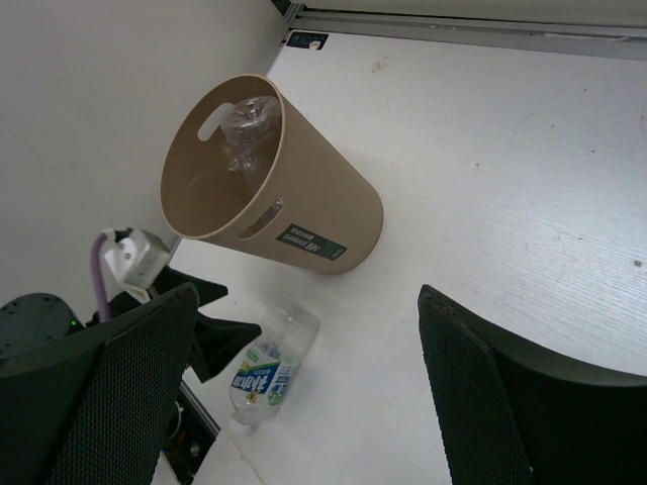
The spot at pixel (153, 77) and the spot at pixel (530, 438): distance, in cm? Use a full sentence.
A string stretched from the spot at pixel (153, 77) to the spot at pixel (530, 438) would measure 83.6 cm.

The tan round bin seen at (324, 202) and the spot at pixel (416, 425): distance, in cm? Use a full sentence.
A string stretched from the tan round bin seen at (324, 202) to the spot at pixel (416, 425) would measure 28.5 cm.

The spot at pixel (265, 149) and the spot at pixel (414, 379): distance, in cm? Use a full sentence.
A string stretched from the spot at pixel (265, 149) to the spot at pixel (414, 379) would measure 32.3 cm.

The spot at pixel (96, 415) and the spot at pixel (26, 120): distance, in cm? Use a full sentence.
A string stretched from the spot at pixel (96, 415) to the spot at pixel (26, 120) would measure 73.4 cm.

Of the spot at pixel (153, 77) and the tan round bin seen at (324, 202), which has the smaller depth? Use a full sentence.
Between the spot at pixel (153, 77) and the tan round bin seen at (324, 202), the one more in the foreground is the tan round bin seen at (324, 202).

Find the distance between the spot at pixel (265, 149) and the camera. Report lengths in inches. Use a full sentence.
Seen from the camera, the spot at pixel (265, 149) lies at a depth of 15.4 in.

